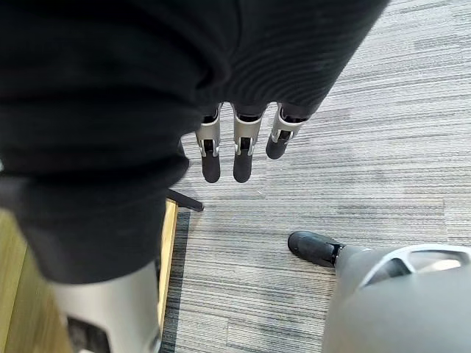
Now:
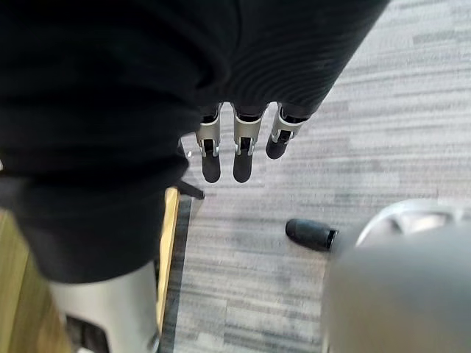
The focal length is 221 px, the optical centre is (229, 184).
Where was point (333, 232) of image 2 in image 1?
[337, 246]
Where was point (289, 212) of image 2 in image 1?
[291, 225]
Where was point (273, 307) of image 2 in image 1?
[276, 326]
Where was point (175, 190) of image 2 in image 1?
[173, 203]
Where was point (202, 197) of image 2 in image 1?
[201, 209]
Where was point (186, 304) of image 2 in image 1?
[186, 322]
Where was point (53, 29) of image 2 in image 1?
on the gripper
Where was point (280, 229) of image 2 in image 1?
[282, 243]
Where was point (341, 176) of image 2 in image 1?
[343, 187]
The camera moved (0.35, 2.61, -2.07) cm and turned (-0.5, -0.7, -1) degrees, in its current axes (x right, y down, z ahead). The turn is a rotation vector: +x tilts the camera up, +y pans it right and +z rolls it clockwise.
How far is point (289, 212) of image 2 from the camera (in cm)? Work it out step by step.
In image 1: (291, 225)
Lens distortion: small
With the camera's turn undone = (291, 225) rotated by (0.5, 0.7, 1) degrees = (293, 224)
Disparity in y = 224 − 212 = 12 px
Pixels from centre = 224 − 184 = 40 px
Depth = (focal length × move down − pixels from centre × move ahead) ÷ disparity = (221 × 2.61 − 40 × (-2.07)) ÷ 12 = (576.81 − (-82.8)) ÷ 12 = 659.61 ÷ 12 = 55.0 cm
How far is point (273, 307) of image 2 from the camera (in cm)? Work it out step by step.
In image 1: (276, 326)
Lens distortion: small
With the camera's turn undone = (276, 326) rotated by (0.5, 0.7, 1) degrees = (276, 324)
Disparity in y = 324 − 307 = 17 px
Pixels from centre = 324 − 184 = 140 px
Depth = (focal length × move down − pixels from centre × move ahead) ÷ disparity = (221 × 2.61 − 140 × (-2.07)) ÷ 17 = (576.81 − (-289.8)) ÷ 17 = 866.61 ÷ 17 = 51.0 cm
